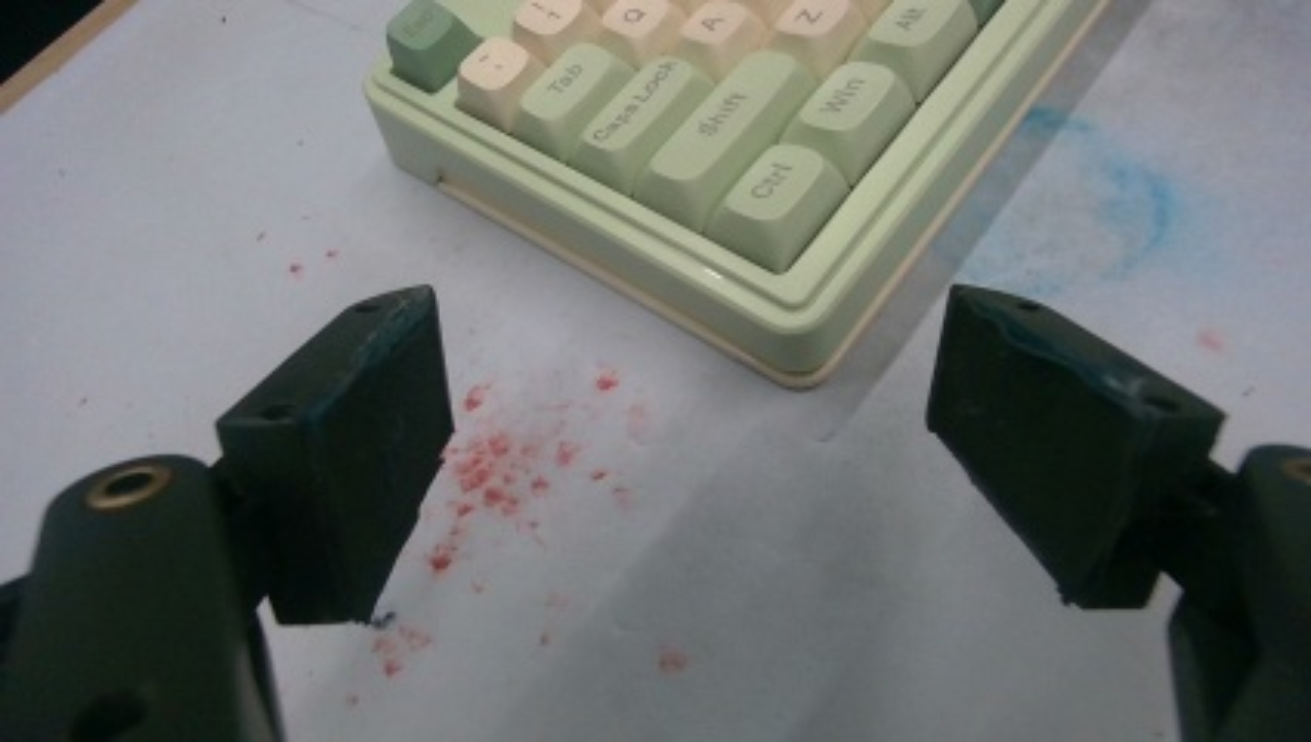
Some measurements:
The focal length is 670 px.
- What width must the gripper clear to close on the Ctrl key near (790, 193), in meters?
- 0.023 meters
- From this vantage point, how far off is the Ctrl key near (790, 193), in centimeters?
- 12.0 centimeters
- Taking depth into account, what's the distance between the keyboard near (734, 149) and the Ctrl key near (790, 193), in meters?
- 0.016 meters
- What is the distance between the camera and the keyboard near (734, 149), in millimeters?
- 128 millimeters
